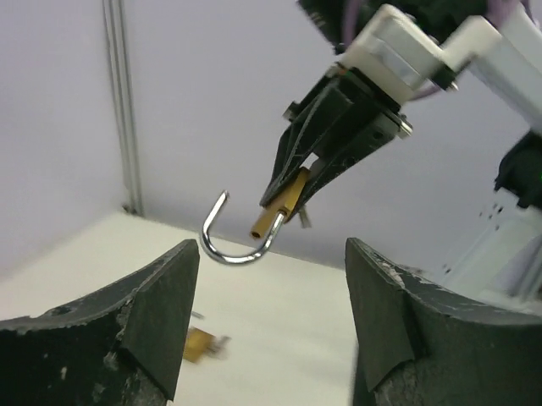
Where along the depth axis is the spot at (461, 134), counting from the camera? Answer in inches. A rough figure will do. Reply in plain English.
By my estimate, the spot at (461, 134) is 26 inches from the camera.
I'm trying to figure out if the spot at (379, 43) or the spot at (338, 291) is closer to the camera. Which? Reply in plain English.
The nearer to the camera, of the spot at (379, 43) and the spot at (338, 291), is the spot at (379, 43).
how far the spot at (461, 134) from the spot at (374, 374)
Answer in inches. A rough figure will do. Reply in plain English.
The distance of the spot at (461, 134) from the spot at (374, 374) is about 27 inches.
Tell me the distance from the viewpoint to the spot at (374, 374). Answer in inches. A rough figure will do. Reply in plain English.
From the viewpoint of this photo, the spot at (374, 374) is 4 inches away.
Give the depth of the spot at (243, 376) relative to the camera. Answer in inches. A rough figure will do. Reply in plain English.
Relative to the camera, the spot at (243, 376) sits at a depth of 20 inches.
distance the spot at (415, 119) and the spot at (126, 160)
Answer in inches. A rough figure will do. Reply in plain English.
In the real scene, the spot at (415, 119) and the spot at (126, 160) are separated by 29 inches, point to point.
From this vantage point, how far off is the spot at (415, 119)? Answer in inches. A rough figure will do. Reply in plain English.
The spot at (415, 119) is at a depth of 26 inches.
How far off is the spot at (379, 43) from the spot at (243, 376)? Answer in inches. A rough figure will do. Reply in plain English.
The spot at (243, 376) and the spot at (379, 43) sit about 20 inches from each other.
